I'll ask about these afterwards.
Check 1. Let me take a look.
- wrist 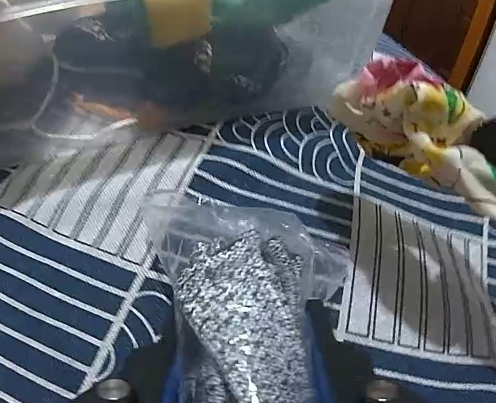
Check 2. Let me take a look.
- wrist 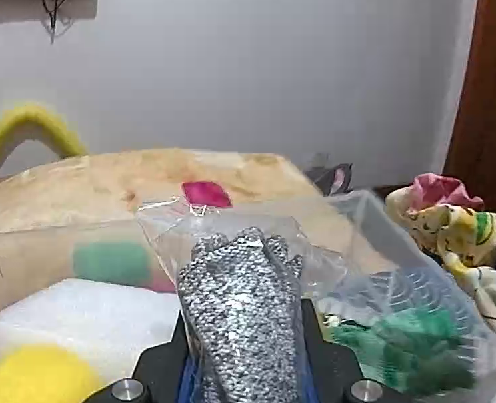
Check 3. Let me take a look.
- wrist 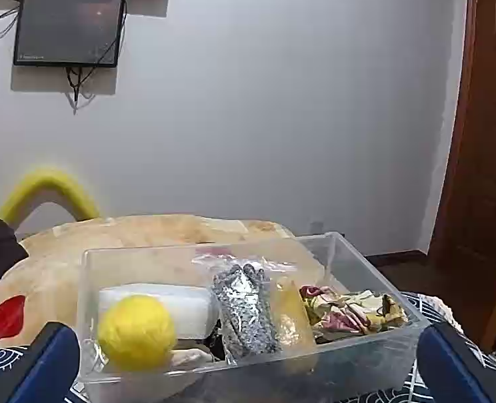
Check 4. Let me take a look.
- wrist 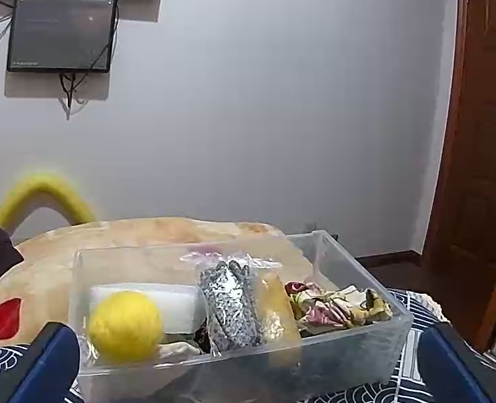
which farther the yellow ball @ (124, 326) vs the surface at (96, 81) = The surface at (96, 81)
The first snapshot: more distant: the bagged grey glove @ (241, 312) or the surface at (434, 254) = The surface at (434, 254)
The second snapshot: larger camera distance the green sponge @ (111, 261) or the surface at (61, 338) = The green sponge @ (111, 261)
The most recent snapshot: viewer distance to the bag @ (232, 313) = 25 cm
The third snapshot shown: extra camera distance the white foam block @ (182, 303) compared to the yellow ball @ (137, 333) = 3 cm
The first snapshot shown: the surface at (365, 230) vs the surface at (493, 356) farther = The surface at (365, 230)
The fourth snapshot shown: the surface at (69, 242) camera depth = 80 cm
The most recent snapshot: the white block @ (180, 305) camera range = 26 cm
